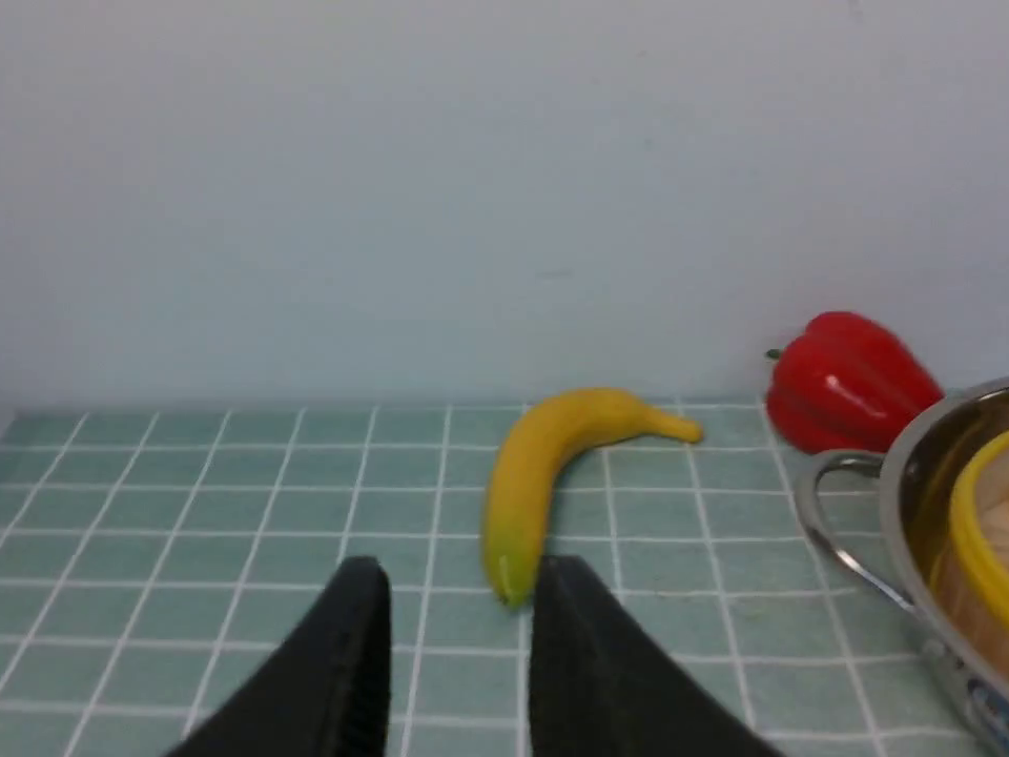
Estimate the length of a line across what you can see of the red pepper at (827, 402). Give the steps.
Actual size: about 7.7 cm
Edges: (785, 438), (900, 341)
Apparent size = sqrt((900 - 785)^2 + (438 - 341)^2) = 150 px
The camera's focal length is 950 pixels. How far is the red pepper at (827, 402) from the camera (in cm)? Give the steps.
Depth = focal length * actual size / apparent size = 950 * 7.7 / 150 = 48.8 cm
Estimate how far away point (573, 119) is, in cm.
46.9
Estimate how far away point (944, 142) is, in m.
0.466
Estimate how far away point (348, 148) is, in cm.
48.5
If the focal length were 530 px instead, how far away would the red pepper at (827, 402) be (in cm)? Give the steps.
Depth = focal length * actual size / apparent size = 530 * 7.7 / 150 = 27.2 cm
